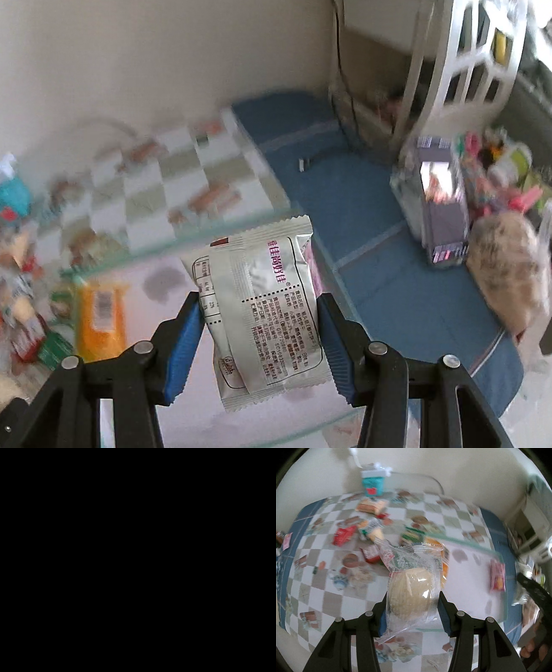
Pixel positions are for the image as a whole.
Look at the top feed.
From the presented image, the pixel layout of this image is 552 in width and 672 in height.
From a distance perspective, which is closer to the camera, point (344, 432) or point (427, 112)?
point (344, 432)

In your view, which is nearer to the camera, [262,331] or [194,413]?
[262,331]

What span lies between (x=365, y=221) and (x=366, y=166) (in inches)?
4.09

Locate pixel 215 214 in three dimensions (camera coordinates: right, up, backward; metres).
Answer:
(-0.077, 0.012, -0.330)

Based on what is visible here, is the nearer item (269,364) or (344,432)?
(269,364)

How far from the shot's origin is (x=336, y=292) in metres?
0.246

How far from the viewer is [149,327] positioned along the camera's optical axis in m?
0.245

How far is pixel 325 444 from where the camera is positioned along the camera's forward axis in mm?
178

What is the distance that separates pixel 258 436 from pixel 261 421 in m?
0.017

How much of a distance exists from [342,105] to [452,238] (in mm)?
343

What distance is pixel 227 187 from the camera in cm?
35.5

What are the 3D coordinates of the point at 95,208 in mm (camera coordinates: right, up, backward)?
(-285, 27, -342)

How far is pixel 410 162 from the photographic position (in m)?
0.356

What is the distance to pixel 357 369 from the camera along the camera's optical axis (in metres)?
0.068

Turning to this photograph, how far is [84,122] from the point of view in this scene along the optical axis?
0.359m

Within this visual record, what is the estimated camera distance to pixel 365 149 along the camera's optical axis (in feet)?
1.327

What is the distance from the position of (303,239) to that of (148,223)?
27.3cm

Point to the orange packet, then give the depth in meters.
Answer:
[103, 314], 0.212 meters
